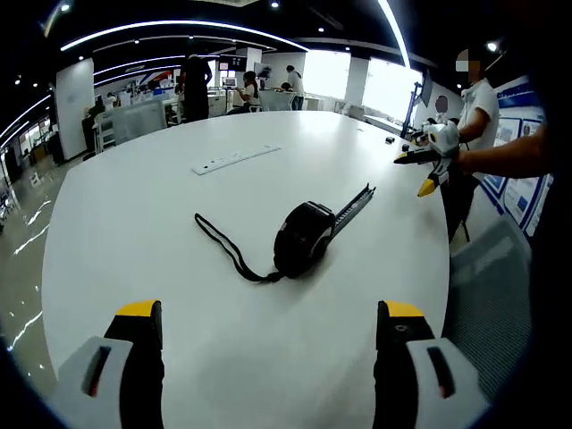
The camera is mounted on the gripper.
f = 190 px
Input: Need the farther of the tape measure at pixel (304,237) and the spot at (181,97) from the camera.
Output: The spot at (181,97).
Input: Please compute the straight-line distance between the tape measure at pixel (304,237) and the spot at (142,93).
Output: 6.205 m.
Input: Please report the distance between the lens and the spot at (225,192).
Output: 0.365 m.
Input: how far the spot at (181,97) from the spot at (301,354)
Output: 3.252 m.
Input: What depth would a depth sensor at the camera report for the spot at (290,121)?
Output: 1.004 m.
Input: How far back from the spot at (301,160) is the spot at (276,96) along the optical axis?
Output: 0.920 m.
